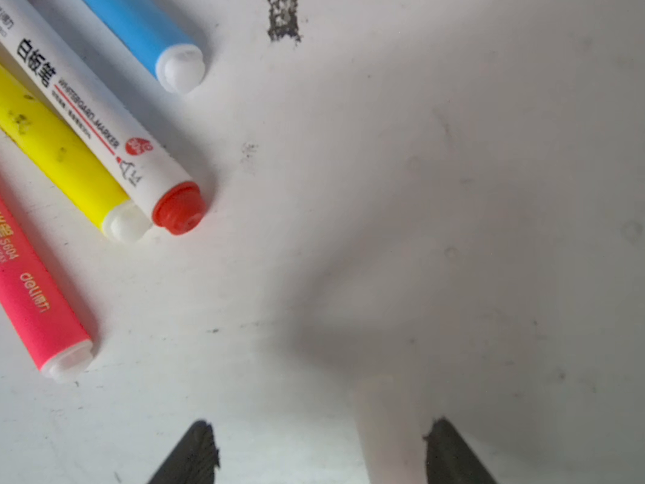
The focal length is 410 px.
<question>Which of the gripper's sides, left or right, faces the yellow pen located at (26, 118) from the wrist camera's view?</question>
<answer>Left.</answer>
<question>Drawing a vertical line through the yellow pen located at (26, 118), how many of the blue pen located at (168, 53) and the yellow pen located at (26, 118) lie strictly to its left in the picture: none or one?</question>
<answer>None.</answer>
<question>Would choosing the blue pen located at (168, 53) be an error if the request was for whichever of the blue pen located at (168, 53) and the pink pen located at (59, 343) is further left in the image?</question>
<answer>Yes.</answer>
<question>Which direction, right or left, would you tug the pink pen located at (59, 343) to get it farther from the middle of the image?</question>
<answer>Left.</answer>
